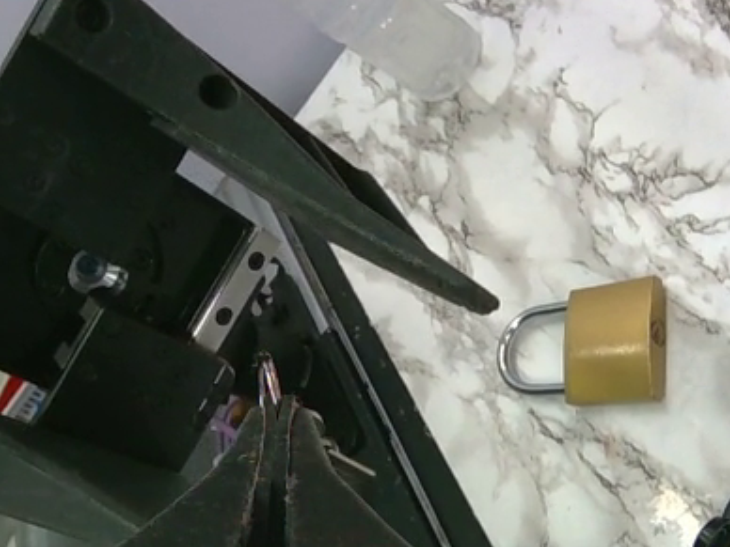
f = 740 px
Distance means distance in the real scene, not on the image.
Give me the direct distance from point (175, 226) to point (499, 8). About 43.6 cm.
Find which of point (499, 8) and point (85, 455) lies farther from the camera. Point (499, 8) is further away.
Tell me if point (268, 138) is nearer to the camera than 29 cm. yes
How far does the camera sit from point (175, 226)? 21.6 cm or so.
